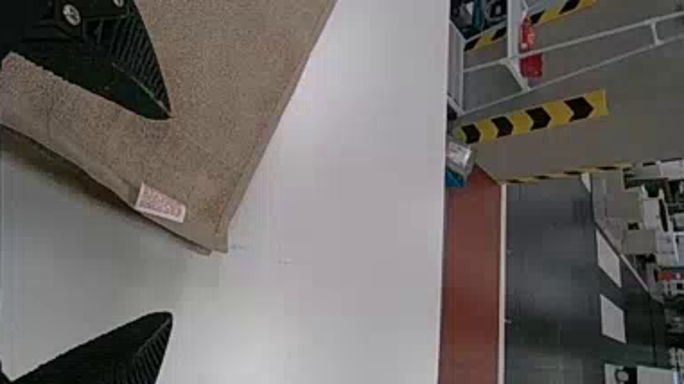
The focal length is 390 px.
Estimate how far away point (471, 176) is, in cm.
258.9
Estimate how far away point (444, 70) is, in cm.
58.7
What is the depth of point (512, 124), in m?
2.189
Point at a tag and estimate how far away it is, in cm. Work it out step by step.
Location: (162, 203)
Edges: (137, 195), (182, 218)
Size in the image = sqrt((182 - 137)^2 + (218 - 195)^2) = 51 px
Physical size: about 2.7 cm
Distance from the camera = focal length * physical size / size in the image = 390 * 2.7 / 51 = 20.6 cm
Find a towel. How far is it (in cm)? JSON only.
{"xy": [218, 79], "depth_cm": 28.9}
